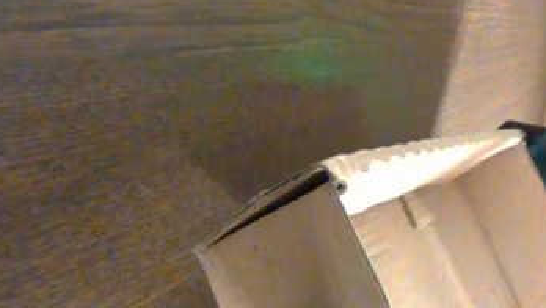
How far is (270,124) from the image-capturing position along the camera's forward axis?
0.162 meters

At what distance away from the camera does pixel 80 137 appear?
108mm

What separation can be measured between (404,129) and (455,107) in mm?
90

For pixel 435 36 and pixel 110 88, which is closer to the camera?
pixel 110 88

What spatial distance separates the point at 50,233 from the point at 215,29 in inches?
2.47

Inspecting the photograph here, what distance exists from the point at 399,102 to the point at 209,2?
14.1 cm

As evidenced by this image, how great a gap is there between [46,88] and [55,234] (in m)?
0.030

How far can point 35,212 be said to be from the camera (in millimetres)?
102

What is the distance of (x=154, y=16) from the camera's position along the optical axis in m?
0.117

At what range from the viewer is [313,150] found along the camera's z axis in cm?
18.6

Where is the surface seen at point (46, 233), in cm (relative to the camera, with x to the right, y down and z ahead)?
(-4.5, 1.6, 10.5)

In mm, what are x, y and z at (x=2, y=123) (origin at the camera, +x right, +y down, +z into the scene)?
(-47, -5, 94)

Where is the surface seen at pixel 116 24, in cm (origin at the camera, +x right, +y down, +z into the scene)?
(-3.2, -2.7, 11.0)

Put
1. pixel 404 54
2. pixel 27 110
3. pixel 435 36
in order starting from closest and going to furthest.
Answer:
pixel 27 110 → pixel 404 54 → pixel 435 36

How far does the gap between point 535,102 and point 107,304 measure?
26.28 inches

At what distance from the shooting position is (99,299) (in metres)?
0.119

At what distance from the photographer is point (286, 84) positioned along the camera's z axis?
0.538ft

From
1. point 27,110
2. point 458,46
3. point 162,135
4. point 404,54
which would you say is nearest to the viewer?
point 27,110

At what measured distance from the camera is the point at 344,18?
18.7cm

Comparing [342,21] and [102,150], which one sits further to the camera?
[342,21]

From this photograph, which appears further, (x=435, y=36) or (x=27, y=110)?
(x=435, y=36)

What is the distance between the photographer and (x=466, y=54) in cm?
32.9
